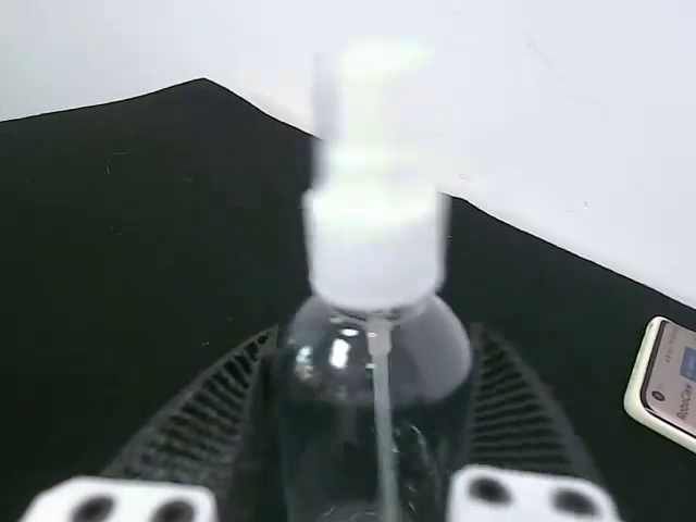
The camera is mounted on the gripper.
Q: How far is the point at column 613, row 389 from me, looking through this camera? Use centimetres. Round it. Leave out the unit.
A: 22
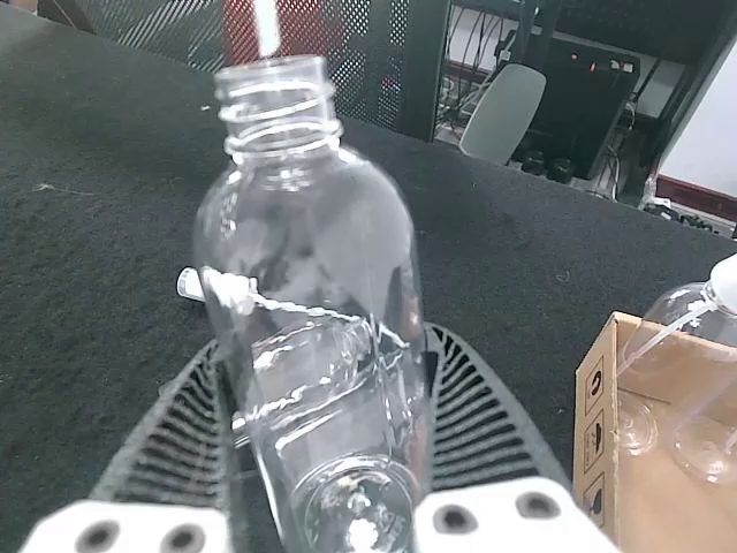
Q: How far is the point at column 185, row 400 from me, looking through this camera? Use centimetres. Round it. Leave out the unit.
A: 13
